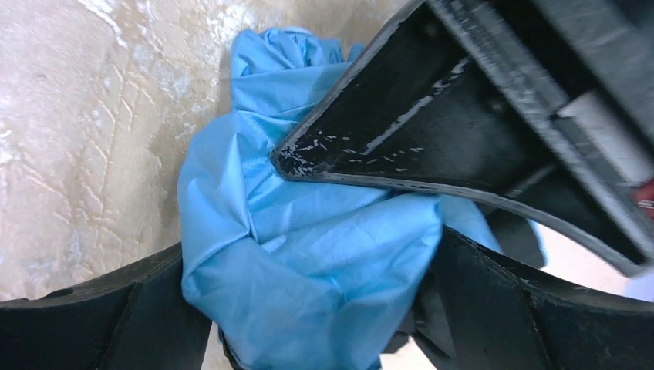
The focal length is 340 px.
Between the spot at (356, 242) and the spot at (69, 185), how much farther out is the latter? (in cm) -> 2.8 cm
How far away from the viewer does the spot at (321, 183) sit? (in cm) -> 11.5 cm
Along the viewing direction, how far away is the spot at (406, 82)? (in cm) -> 10.0 cm
